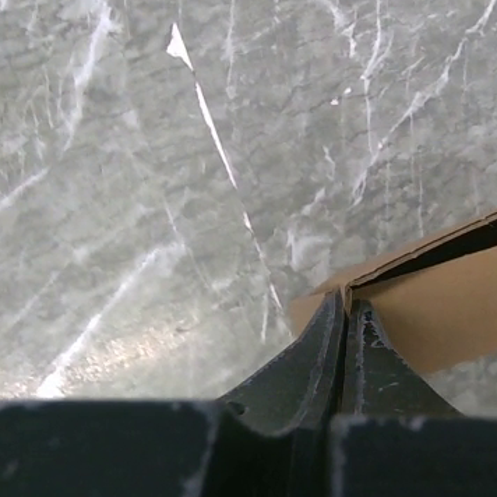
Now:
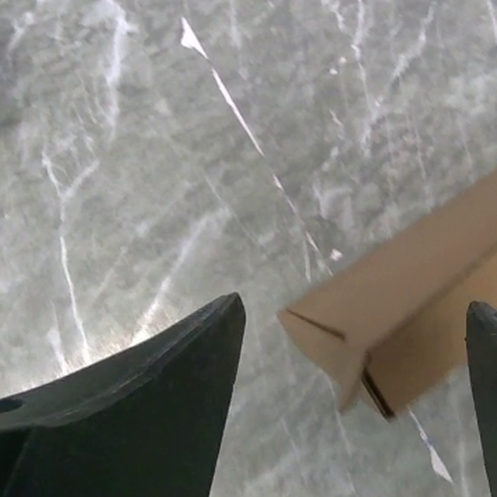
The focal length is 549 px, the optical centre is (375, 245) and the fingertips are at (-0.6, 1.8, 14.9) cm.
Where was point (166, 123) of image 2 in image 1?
[132, 137]
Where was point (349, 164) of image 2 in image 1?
[335, 210]
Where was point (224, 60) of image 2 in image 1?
[211, 75]
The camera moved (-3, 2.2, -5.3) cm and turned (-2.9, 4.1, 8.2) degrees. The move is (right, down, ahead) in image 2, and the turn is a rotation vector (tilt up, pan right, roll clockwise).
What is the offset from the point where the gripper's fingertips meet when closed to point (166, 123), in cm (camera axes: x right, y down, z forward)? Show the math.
Match in image 1: (132, 137)
Lens distortion: small
Corrected for the turn = (132, 137) rotated by (2.9, -4.1, -8.2) degrees = (65, 144)
Shift in x = 65 - 166 = -101 px
Pixels from centre = 65 - 375 = -310 px
Depth = (focal length * move right - pixels from centre * move ahead) / shift = (549 * (-3) - (-310) * (-5.3)) / (-101) = (-1647 - 1643) / (-101) = -3290 / (-101) = 32.6 cm
Right of the camera = (x - centre x) * depth / focal length = (166 - 375) * 32.6 / 549 = -12.4 cm
Down from the camera = (y - centre y) * depth / focal length = (123 - 245) * 32.6 / 549 = -7.2 cm
From the fingertips = (right, down, depth) - fingertips = (-12.4, -7.2, 32.6) - (-0.6, 1.8, 14.9) = (-11.8, -9.0, 17.7) cm
Between the fingers? no
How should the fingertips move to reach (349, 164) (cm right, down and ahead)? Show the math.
Match in image 1: (335, 210)
Lens distortion: small
Corrected for the turn = (335, 210) rotated by (2.9, -4.1, -8.2) degrees = (288, 191)
Shift in x = 288 - 349 = -61 px
Pixels from centre = 288 - 375 = -87 px
Depth = (focal length * move right - pixels from centre * move ahead) / shift = (549 * (-3) - (-87) * (-5.3)) / (-61) = (-1647 - 461.1) / (-61) = -2108.1 / (-61) = 34.6 cm
Right of the camera = (x - centre x) * depth / focal length = (349 - 375) * 34.6 / 549 = -1.6 cm
Down from the camera = (y - centre y) * depth / focal length = (164 - 245) * 34.6 / 549 = -5.1 cm
From the fingertips = (right, down, depth) - fingertips = (-1.6, -5.1, 34.6) - (-0.6, 1.8, 14.9) = (-1.0, -6.9, 19.7) cm
Between the fingers? no
